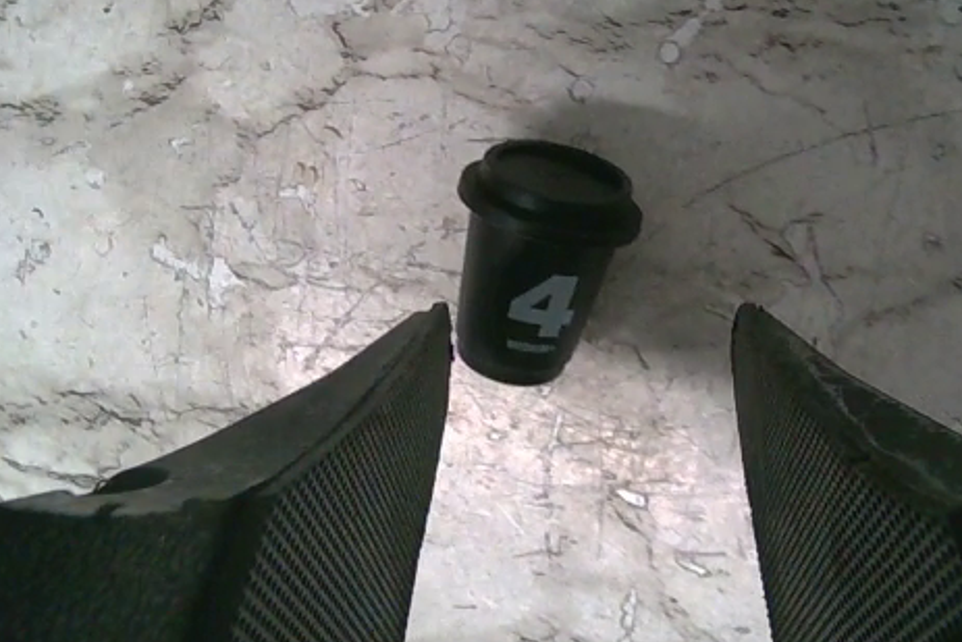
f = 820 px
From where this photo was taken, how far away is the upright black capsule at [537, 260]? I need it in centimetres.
15.0 centimetres
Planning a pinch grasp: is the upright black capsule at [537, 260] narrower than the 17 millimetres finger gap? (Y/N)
N
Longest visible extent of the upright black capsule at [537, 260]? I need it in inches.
1.9 inches
